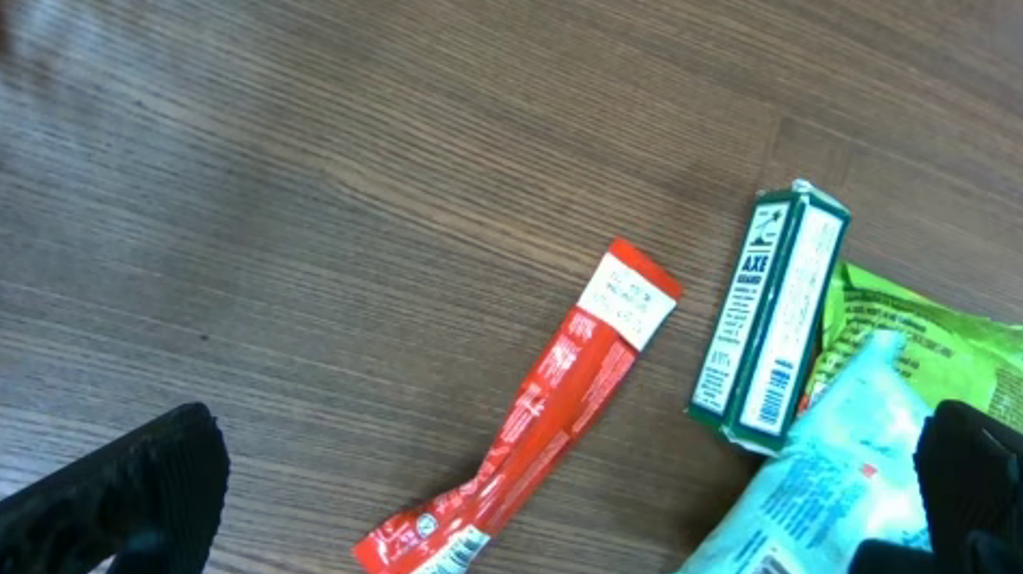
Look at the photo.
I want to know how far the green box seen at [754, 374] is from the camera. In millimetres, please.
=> 249mm
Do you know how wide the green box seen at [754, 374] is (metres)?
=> 0.036m
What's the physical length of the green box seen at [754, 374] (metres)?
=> 0.097m
